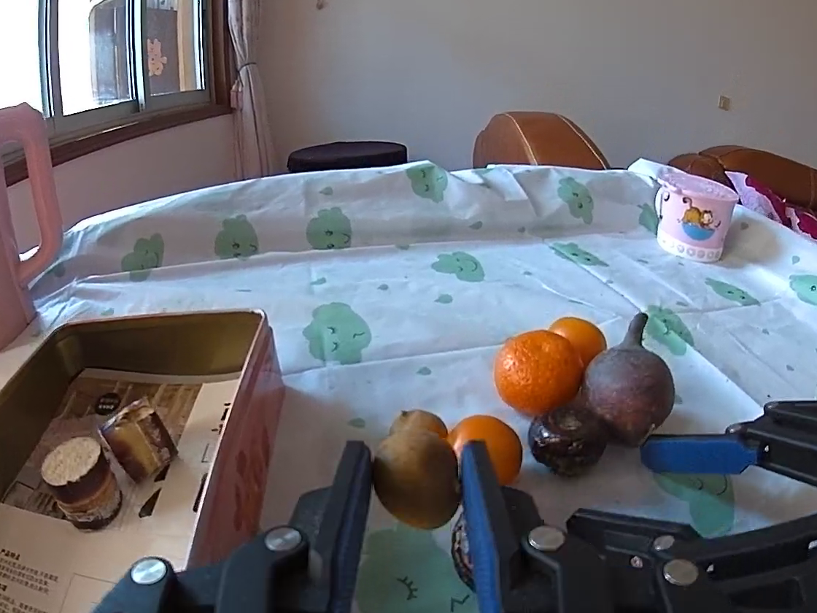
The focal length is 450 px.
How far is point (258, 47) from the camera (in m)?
2.01
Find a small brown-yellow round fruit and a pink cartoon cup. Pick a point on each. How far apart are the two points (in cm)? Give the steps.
Small brown-yellow round fruit: at (417, 473), depth ≈ 11.5 cm
Pink cartoon cup: at (692, 206), depth ≈ 40.2 cm
Offset across the image ≈ 35.3 cm
Depth offset = 40.2 − 11.5 = 28.7 cm
Total distance = √(offset across the image² + depth offset²) = √(35.3² + 28.7²) = 45.5 cm
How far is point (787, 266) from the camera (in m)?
0.37
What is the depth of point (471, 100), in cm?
222.8
